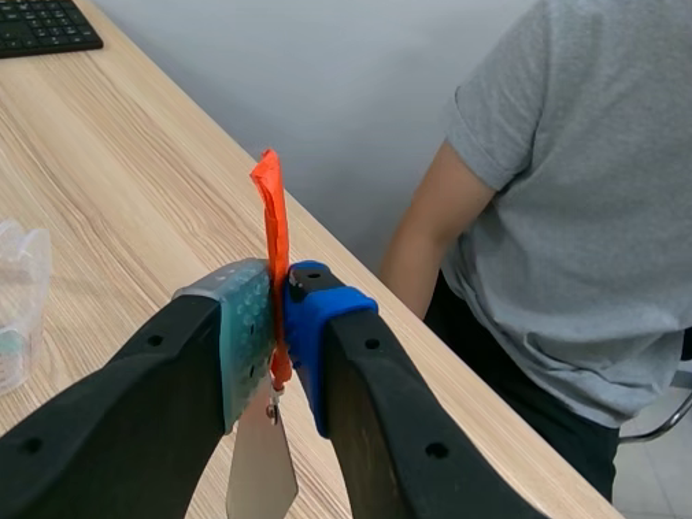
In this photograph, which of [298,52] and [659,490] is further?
[659,490]

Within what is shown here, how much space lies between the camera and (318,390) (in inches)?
4.28

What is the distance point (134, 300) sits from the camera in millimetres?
475

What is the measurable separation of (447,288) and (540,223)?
18.1cm

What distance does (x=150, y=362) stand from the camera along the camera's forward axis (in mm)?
80

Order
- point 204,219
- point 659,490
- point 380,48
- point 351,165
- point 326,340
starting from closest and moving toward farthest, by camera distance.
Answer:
point 326,340 < point 204,219 < point 380,48 < point 351,165 < point 659,490

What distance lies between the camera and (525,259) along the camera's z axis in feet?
2.37

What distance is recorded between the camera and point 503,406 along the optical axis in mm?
520

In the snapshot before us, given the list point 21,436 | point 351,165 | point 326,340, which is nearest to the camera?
point 21,436

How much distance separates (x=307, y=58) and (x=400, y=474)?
903 millimetres

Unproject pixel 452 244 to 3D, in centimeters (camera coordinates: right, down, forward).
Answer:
(16.1, -2.2, 81.7)

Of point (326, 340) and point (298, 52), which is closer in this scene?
point (326, 340)

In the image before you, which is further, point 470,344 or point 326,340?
point 470,344

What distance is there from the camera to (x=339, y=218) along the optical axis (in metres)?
1.14

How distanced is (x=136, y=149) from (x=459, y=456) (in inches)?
24.29

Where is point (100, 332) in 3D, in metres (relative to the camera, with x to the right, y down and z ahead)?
(-0.207, 0.061, 0.444)

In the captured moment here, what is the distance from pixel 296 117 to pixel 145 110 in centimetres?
35.2

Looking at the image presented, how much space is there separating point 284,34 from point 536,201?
0.48 metres

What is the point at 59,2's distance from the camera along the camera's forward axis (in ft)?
2.40

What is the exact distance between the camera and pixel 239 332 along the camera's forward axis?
110 mm

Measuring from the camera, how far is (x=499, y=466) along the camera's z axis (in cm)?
47.4

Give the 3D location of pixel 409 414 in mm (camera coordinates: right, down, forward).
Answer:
(9, 21, 73)

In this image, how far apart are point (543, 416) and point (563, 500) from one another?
0.30m
